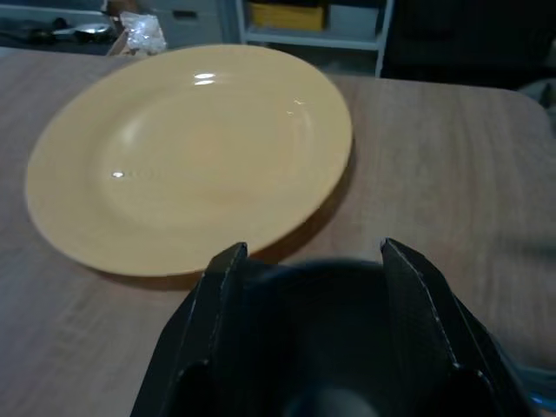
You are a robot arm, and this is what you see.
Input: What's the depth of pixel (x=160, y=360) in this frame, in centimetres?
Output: 6.7
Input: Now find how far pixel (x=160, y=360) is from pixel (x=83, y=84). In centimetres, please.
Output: 30.1
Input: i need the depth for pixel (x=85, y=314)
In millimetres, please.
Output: 177
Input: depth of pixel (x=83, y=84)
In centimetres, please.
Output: 29.9
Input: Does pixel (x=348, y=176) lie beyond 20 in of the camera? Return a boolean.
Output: false
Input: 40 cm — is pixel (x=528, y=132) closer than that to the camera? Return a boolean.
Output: true
